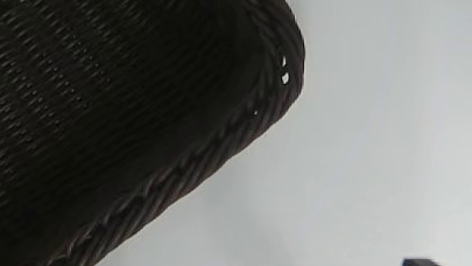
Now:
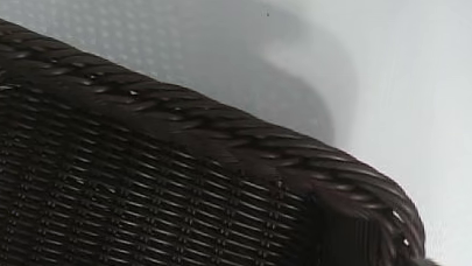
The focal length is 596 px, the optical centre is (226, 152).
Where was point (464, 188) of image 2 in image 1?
[457, 190]
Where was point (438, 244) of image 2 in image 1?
[431, 245]
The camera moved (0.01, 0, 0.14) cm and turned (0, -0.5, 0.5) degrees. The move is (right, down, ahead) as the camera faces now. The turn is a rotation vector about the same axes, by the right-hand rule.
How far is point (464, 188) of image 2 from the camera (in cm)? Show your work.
In image 1: (457, 190)
Lens distortion: small
Without the rotation = (457, 190) rotated by (0, 0.5, -0.5) degrees = (463, 188)
Disparity in x = 463 - 464 = -1 px, too small to triangulate
Depth by eye ≈ 32.3 cm
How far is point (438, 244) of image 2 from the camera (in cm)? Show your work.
In image 1: (431, 245)
Lens distortion: small
Without the rotation = (431, 245) rotated by (0, 0.5, -0.5) degrees = (438, 243)
Disparity in y = 243 - 244 = -1 px, too small to triangulate
Depth by eye ≈ 32.4 cm
